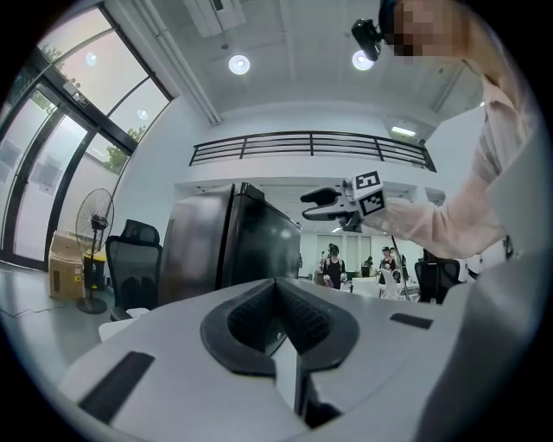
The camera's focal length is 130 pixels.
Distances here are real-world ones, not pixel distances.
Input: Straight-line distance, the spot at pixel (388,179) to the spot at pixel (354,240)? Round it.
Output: about 4.5 m
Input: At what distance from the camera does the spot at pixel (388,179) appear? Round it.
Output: about 2.0 m
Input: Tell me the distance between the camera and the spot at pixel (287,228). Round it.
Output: about 0.5 m
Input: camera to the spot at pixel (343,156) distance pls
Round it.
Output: about 2.4 m
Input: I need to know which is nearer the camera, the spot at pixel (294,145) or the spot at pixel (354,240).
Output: the spot at pixel (294,145)
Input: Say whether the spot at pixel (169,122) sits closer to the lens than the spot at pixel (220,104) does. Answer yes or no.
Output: yes
